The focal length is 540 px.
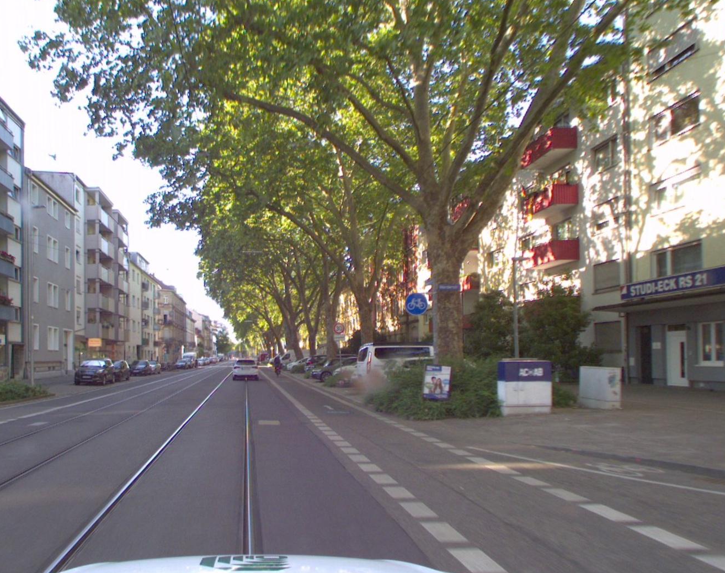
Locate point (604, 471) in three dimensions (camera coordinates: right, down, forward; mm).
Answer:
(3134, 2503, 7955)

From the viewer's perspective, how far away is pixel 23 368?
31.3 m

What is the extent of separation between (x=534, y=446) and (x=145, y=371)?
1634 inches

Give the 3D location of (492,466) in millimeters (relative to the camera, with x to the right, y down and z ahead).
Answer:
(1705, 2493, 7821)

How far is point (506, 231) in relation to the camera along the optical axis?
126 feet

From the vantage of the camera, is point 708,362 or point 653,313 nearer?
point 708,362

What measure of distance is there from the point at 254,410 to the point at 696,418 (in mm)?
10015

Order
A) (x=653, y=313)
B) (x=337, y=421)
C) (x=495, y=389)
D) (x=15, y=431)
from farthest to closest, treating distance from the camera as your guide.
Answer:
(x=653, y=313), (x=495, y=389), (x=337, y=421), (x=15, y=431)

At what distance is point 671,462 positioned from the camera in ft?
28.4

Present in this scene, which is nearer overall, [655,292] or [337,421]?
[337,421]

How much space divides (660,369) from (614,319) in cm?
375

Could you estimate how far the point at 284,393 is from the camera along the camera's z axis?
2124 cm

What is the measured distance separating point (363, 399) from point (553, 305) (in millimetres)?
12636

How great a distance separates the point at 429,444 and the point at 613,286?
21569 millimetres

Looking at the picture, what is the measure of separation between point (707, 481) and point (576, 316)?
20296 millimetres

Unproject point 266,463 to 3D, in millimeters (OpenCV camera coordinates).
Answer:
(-1361, 2458, 7228)

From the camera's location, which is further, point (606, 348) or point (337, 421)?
point (606, 348)

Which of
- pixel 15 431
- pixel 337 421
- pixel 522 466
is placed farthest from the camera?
pixel 337 421

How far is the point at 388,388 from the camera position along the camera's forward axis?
613 inches

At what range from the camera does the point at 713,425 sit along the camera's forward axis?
1234 centimetres

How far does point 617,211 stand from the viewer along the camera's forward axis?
28535 mm

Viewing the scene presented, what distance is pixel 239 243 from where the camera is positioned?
38494 mm

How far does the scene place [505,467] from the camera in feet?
25.6
